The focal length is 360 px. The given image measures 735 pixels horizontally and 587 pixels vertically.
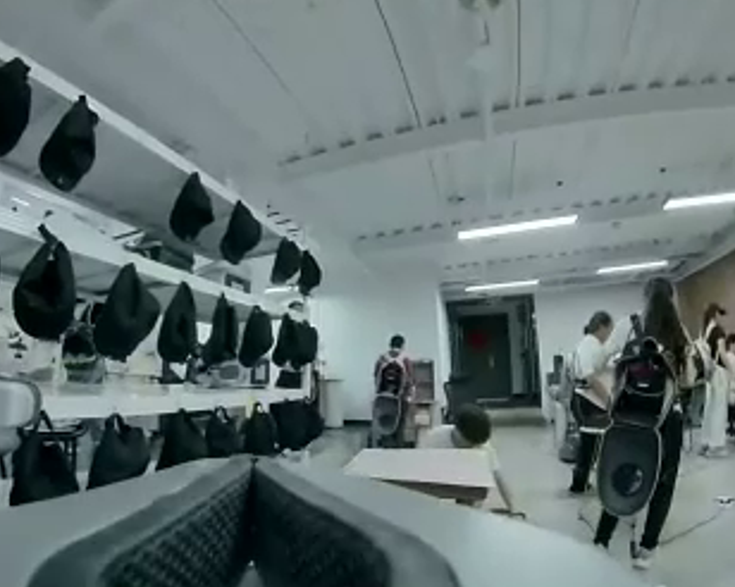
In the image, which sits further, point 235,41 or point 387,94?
point 387,94

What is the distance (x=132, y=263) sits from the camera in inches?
33.92

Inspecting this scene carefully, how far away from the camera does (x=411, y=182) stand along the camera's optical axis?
350.9 centimetres

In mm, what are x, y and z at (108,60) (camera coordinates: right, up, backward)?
(-1457, 1429, -1528)

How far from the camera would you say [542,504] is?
2788mm

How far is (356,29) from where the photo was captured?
69.16 inches

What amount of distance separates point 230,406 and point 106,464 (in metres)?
0.625

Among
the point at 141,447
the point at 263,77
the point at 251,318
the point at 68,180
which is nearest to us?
the point at 68,180

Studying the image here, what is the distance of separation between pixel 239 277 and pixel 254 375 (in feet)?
1.724

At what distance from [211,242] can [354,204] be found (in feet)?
7.836

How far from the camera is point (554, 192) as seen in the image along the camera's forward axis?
383.4cm

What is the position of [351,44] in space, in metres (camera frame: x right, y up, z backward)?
(-0.019, 1.438, -1.855)

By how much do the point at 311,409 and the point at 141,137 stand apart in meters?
1.464

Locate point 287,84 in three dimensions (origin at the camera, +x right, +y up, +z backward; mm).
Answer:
(-461, 1370, -2102)

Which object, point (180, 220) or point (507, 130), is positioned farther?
point (507, 130)

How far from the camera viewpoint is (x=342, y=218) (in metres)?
4.211

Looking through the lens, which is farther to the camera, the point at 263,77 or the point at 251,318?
the point at 263,77

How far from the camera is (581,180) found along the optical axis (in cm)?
355.2

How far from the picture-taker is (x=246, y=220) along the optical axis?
1.376 metres

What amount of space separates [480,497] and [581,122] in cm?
244.3

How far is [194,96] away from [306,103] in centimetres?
78.2

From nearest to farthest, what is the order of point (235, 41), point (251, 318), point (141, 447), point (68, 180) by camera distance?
1. point (68, 180)
2. point (141, 447)
3. point (251, 318)
4. point (235, 41)

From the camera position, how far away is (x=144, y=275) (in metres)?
0.927
